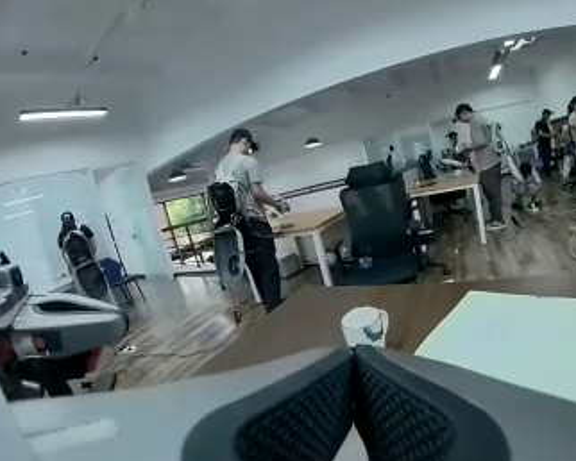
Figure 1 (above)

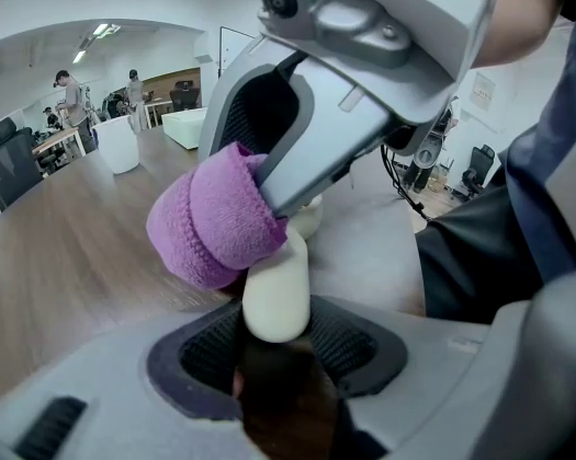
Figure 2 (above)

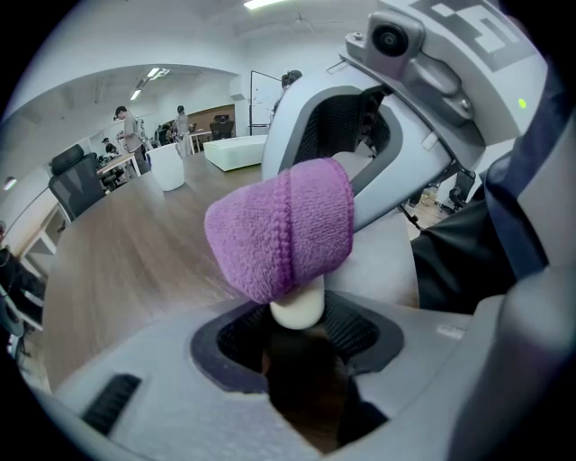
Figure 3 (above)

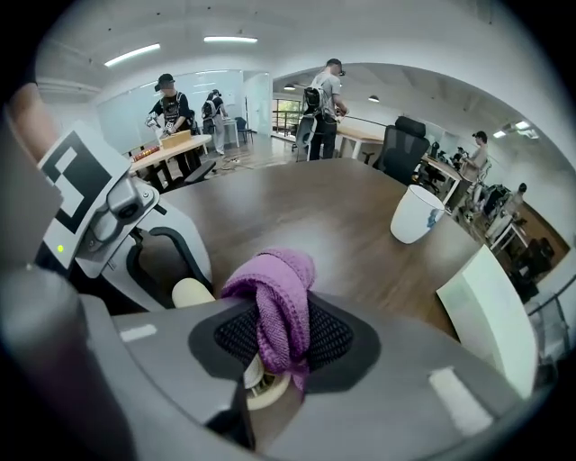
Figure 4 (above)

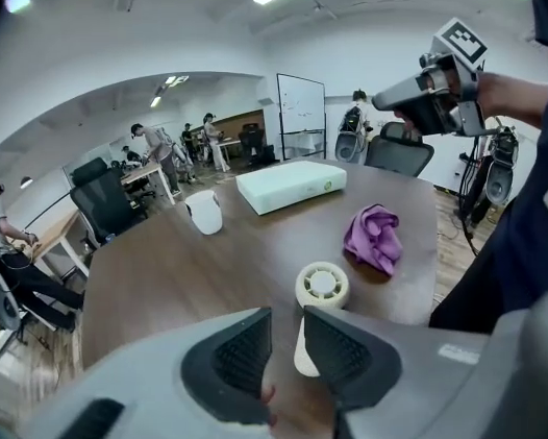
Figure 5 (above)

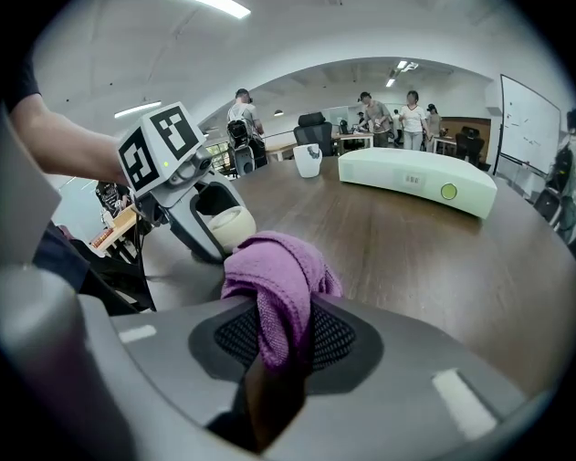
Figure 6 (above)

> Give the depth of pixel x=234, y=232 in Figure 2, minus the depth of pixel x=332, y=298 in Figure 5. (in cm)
-9 centimetres
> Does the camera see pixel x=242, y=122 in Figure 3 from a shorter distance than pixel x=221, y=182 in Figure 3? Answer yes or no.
No
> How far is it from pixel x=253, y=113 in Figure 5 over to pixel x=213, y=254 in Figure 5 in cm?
428 centimetres
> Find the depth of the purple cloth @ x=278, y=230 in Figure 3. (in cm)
6 centimetres
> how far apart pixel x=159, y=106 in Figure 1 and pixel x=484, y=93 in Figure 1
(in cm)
580 centimetres
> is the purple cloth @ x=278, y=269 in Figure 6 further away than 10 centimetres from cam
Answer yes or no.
No
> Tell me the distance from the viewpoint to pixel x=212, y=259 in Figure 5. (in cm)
31 centimetres
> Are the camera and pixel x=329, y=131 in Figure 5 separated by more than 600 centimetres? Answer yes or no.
No
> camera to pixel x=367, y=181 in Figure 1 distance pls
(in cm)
196 centimetres
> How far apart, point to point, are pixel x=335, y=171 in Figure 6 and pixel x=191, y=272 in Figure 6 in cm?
45 centimetres
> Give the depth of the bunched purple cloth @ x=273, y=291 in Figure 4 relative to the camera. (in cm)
8 centimetres
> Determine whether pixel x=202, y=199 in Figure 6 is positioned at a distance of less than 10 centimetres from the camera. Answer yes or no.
No
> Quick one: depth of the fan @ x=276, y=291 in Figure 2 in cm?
7 centimetres
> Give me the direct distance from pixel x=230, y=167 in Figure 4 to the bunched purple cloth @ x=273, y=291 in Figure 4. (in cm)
290 centimetres
